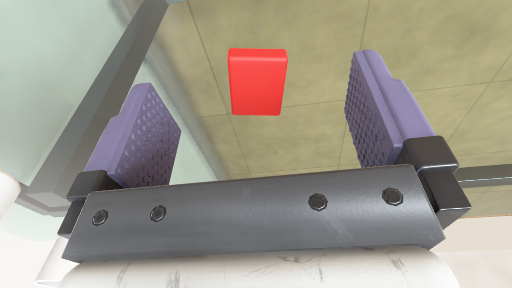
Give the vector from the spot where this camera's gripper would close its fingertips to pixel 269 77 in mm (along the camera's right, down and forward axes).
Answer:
(8, -8, -10)

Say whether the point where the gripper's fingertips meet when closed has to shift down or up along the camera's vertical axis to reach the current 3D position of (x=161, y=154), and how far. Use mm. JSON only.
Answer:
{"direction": "down", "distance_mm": 30}

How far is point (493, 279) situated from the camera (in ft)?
10.388

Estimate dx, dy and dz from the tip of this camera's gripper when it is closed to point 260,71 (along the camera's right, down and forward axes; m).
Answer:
(0.003, -0.010, -0.012)

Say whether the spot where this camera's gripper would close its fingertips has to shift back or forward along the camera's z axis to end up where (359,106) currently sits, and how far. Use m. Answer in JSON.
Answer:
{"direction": "back", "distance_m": 0.022}

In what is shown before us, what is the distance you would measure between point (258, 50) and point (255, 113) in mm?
36

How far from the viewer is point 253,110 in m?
0.137

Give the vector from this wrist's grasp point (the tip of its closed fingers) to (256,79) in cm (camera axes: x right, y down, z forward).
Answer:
(0.2, -0.7, -0.9)

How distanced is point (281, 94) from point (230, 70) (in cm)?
2.9

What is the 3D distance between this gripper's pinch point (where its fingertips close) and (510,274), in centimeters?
477.4

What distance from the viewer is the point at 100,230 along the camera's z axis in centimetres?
6.8

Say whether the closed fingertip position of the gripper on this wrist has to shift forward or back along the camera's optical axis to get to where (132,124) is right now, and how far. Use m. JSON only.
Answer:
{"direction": "back", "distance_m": 0.025}

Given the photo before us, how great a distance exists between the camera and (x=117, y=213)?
0.070m

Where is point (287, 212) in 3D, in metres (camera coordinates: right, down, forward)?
(0.008, 0.017, 0.062)

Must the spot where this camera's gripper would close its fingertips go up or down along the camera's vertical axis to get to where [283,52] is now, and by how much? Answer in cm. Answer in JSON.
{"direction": "up", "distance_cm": 1.8}

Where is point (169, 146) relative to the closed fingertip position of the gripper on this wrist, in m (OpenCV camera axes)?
(-0.045, 0.026, 0.004)

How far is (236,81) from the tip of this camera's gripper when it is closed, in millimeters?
13

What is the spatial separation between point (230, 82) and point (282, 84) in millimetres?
26

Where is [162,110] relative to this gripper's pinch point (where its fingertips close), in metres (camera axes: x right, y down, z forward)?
(-0.048, 0.007, 0.000)

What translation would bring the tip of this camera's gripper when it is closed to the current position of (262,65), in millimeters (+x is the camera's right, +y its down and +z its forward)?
(4, -12, -15)
